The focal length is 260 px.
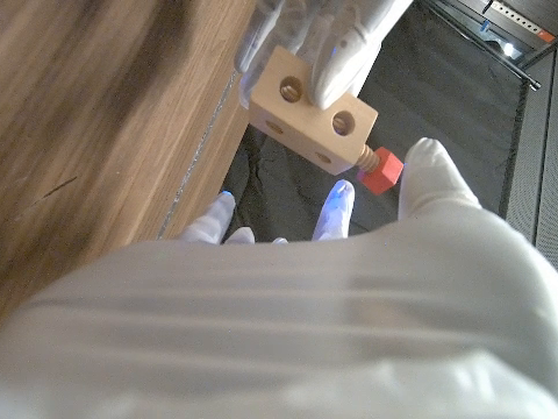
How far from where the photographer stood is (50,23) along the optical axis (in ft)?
0.370

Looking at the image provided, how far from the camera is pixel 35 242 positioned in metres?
0.147

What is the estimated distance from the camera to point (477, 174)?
78.4cm

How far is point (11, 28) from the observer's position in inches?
3.96

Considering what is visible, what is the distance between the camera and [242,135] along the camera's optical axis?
2.102 feet

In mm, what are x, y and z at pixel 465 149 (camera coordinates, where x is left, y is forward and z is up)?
(-591, 791, 174)

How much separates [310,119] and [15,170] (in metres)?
0.135

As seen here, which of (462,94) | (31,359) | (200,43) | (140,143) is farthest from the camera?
(462,94)

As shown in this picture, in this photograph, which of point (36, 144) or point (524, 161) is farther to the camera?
point (524, 161)

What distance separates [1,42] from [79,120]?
0.158 feet

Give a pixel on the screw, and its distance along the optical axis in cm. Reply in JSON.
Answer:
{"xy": [380, 170], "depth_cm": 14.1}

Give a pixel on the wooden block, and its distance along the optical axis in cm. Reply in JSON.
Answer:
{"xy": [305, 111], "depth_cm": 12.7}

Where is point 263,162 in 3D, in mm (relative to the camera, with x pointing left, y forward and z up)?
(37, 656, 109)

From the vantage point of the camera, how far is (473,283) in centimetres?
5.5

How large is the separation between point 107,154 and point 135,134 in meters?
0.030

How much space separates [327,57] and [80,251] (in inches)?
7.82

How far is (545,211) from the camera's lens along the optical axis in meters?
1.311

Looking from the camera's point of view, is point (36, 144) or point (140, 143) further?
point (140, 143)

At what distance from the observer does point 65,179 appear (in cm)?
15.1
